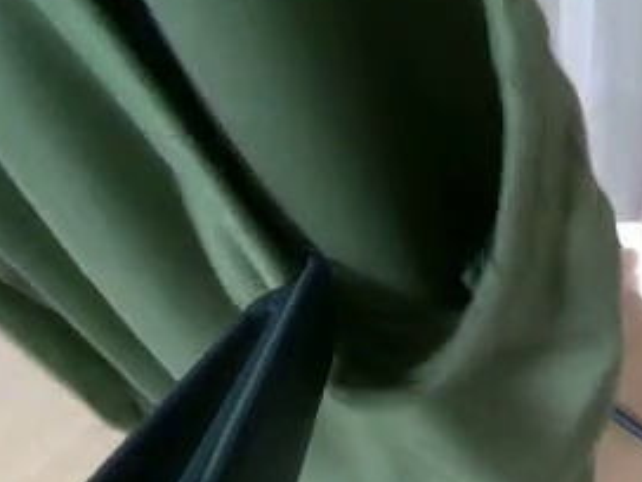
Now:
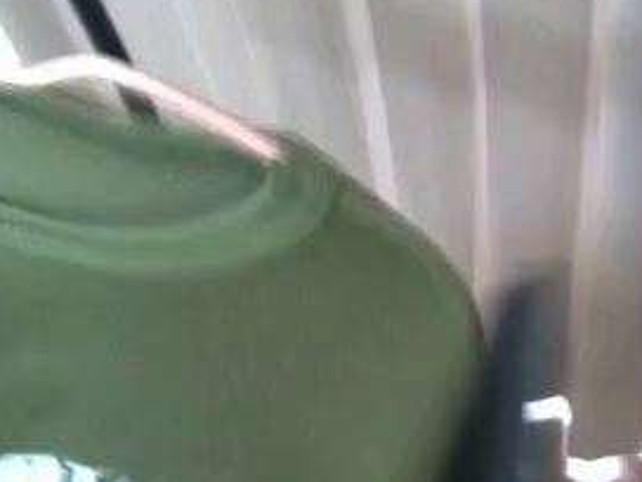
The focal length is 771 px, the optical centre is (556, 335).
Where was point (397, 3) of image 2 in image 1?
out of view
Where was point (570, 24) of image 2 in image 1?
out of view
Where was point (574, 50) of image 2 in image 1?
out of view
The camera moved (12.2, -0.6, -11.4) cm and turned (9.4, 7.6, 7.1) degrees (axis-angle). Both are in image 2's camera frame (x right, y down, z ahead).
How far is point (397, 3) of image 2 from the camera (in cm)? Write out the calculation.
In image 1: out of view, so can't triangulate
Depth ≈ 77.1 cm
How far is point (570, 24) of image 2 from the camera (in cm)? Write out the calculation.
In image 1: out of view, so can't triangulate
Depth ≈ 71.5 cm
